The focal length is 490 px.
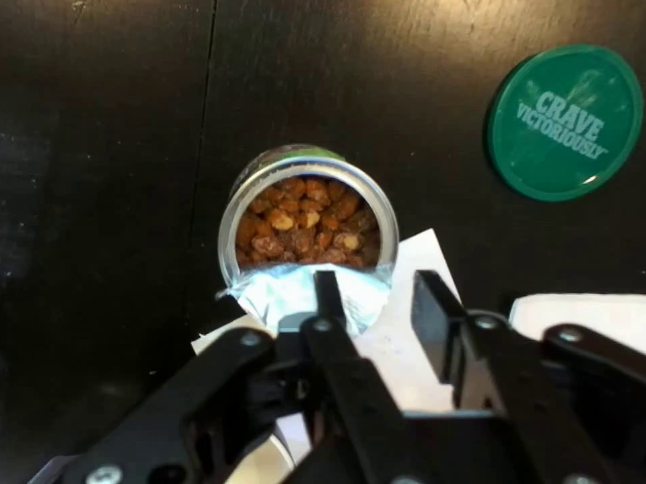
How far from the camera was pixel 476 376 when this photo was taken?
0.376ft

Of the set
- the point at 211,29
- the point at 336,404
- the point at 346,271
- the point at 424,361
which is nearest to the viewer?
the point at 336,404

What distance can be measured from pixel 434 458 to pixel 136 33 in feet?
0.831

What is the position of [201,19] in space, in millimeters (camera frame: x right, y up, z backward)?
(-64, 117, -257)

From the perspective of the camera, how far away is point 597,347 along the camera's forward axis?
0.119 metres

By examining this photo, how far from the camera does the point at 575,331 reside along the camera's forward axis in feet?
0.409

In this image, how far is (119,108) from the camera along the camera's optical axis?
0.264 metres

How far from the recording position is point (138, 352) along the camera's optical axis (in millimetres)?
305

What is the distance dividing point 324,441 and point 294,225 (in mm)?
165

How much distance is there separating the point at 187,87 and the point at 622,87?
24.0 cm

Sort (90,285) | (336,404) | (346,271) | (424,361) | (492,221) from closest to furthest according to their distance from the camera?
(336,404) → (346,271) → (90,285) → (492,221) → (424,361)

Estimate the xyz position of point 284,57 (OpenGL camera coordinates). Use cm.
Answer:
(-2.1, 10.0, -26.8)

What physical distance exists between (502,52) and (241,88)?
0.478ft

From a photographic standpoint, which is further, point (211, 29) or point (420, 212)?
point (420, 212)

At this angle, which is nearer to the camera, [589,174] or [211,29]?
[211,29]

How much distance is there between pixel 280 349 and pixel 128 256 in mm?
196

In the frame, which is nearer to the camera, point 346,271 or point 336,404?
point 336,404

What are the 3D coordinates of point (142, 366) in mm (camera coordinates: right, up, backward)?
(-115, -80, -308)

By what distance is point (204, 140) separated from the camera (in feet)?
0.900

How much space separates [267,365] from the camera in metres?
0.115

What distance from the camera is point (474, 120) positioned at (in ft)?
0.953

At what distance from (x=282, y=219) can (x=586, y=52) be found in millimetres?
189

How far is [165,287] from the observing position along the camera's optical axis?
0.971 ft
